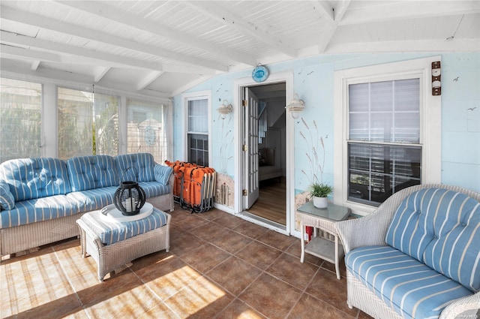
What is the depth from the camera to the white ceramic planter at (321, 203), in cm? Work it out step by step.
Edge pixels: (312, 202), (328, 202)
Real size across the line of sight ≈ 17.6 cm
Size in the image = 328 − 312 = 16 px
Focal length ≈ 220 px
Depth = focal length × real size ÷ size in the image = 220 × 17.6 ÷ 16 = 242.0 cm
